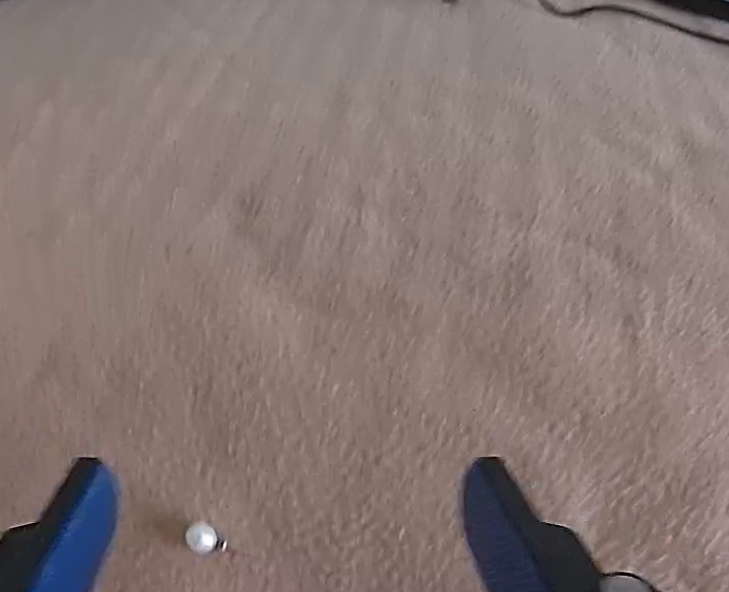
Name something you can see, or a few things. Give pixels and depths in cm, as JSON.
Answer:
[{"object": "single loose pearl", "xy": [201, 535], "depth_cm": 16.1}, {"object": "bed", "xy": [402, 259], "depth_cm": 22.6}]

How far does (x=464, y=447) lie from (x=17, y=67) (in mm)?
354

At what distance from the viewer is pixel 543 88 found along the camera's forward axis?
11.45 inches

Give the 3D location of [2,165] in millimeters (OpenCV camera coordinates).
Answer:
(-183, -68, 276)

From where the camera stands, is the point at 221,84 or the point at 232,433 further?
the point at 221,84

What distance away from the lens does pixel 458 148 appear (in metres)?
0.262

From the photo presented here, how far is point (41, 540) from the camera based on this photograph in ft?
0.265

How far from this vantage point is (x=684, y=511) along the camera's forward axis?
16.5 cm

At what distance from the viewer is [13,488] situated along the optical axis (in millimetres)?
173

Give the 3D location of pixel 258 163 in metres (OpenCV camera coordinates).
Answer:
(-0.045, -0.057, 0.262)

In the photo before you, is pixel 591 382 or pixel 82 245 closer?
pixel 591 382

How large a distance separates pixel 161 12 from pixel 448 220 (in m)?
0.260

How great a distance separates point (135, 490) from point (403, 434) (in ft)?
0.273

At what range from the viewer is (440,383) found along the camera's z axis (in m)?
0.195

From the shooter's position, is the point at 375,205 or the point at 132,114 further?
the point at 132,114

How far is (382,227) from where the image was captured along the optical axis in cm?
23.6

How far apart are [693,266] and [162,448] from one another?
7.98 inches

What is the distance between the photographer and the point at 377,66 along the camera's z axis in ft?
1.007
